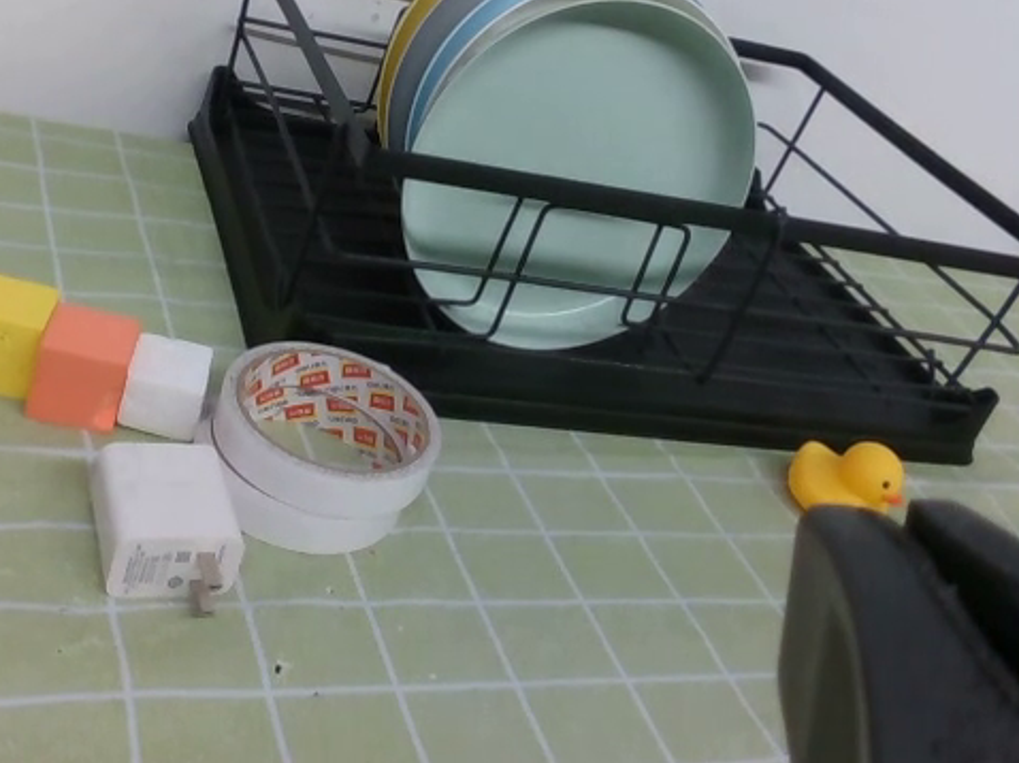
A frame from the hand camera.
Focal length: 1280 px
Q1. Would it be wrong to deny that the tape roll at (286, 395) is to the left of the yellow duck, from the camera's perspective?
A1. yes

Q2. If the yellow duck is to end up where the tape roll is now, must it go left or right in the camera view?
A2. left

